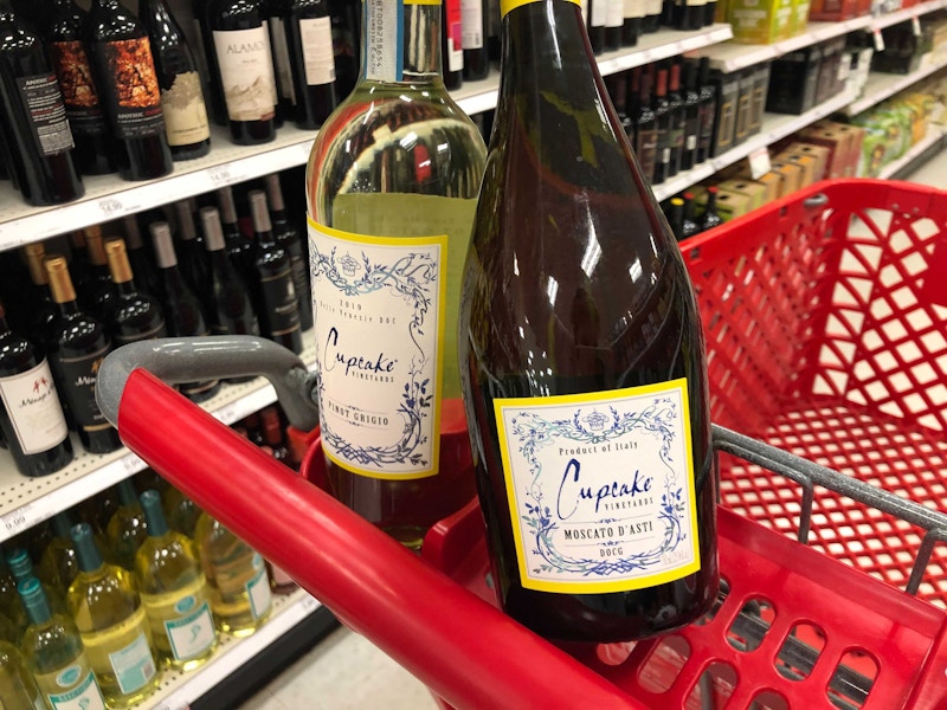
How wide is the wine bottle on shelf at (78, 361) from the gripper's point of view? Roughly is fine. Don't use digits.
seven centimetres
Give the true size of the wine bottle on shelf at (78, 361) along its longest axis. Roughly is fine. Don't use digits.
twenty-six centimetres
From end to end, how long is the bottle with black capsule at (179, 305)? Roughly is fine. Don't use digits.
twenty-seven centimetres
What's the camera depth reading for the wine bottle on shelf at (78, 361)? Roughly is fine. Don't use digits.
one hundred fifty-four centimetres
